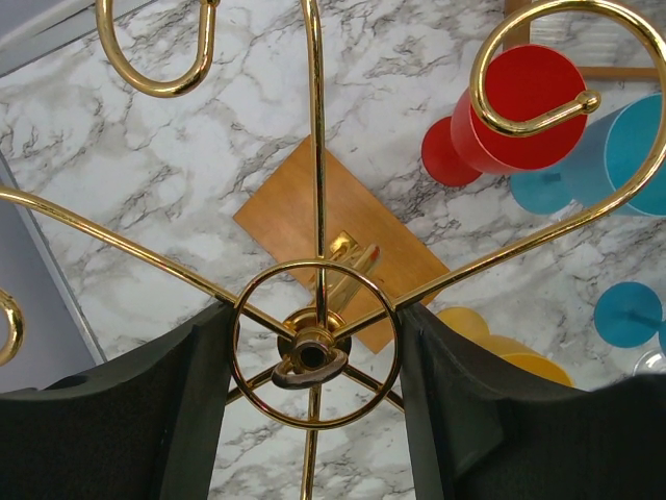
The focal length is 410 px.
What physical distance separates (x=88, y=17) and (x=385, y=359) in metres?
0.497

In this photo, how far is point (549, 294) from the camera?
17.78 inches

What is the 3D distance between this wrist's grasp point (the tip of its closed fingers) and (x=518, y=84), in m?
0.241

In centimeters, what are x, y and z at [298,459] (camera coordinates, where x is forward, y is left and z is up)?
(47.3, 4.5, -23.8)

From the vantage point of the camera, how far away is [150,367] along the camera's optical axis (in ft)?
0.268

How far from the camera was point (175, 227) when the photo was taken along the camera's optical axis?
1.482 ft

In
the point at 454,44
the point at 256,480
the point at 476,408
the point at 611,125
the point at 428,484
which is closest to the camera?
the point at 476,408

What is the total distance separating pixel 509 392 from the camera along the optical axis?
0.212 ft

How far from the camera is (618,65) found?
428 millimetres

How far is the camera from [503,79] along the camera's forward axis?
28.6 cm

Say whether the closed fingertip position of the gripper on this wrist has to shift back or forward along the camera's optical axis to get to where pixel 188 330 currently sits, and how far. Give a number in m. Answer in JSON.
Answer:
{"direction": "back", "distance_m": 0.043}

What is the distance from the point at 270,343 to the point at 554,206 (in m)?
0.347

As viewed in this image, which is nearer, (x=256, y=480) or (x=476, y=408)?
(x=476, y=408)

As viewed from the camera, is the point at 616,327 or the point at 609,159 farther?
the point at 616,327

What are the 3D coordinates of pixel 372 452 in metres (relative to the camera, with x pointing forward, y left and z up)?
(0.471, -0.041, -0.228)

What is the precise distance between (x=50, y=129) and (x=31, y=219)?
103 mm

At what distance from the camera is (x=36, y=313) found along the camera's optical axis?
45.0 centimetres

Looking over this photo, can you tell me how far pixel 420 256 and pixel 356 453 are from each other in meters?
0.241

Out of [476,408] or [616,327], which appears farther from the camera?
[616,327]

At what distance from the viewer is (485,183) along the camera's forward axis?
44.2 centimetres

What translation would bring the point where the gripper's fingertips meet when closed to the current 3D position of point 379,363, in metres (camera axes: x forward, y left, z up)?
(0.312, -0.055, -0.103)

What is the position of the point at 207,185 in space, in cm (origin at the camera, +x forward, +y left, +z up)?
(44.7, 14.2, 7.6)

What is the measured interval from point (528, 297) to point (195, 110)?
0.420m

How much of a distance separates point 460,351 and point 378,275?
0.342 m

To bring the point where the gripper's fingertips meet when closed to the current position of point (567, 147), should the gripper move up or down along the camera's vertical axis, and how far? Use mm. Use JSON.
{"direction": "up", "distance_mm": 93}

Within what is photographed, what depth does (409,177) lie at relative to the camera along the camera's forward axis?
44.3 cm

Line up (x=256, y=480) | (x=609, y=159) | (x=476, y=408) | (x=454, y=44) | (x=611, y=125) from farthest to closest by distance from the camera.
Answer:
(x=256, y=480), (x=454, y=44), (x=609, y=159), (x=611, y=125), (x=476, y=408)
